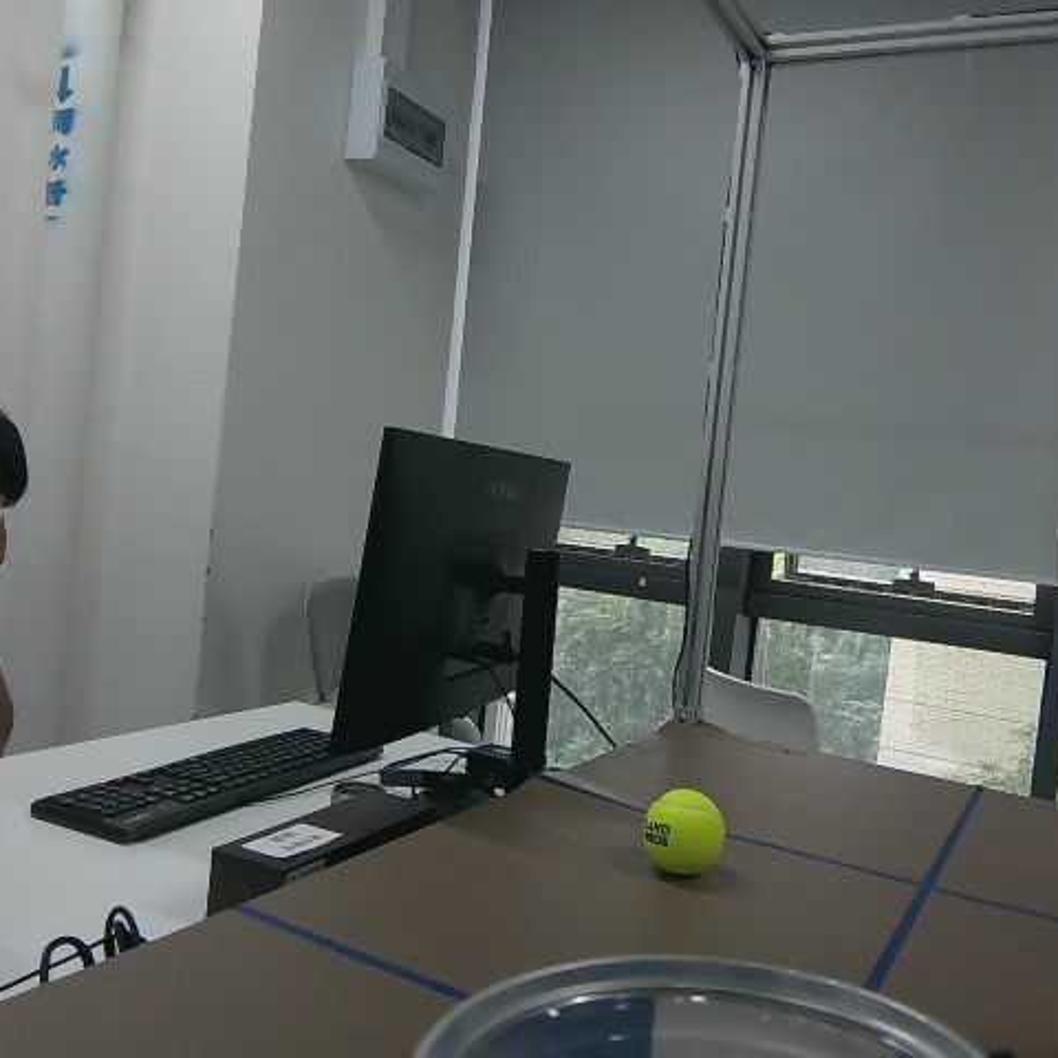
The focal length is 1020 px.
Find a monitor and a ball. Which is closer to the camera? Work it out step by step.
Monitor: at (450, 618), depth ≈ 112.0 cm
Ball: at (686, 832), depth ≈ 83.5 cm
Comparison: 83.5 < 112.0
Answer: ball
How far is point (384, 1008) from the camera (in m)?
0.589
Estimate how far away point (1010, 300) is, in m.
2.367
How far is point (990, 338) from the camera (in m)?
2.384
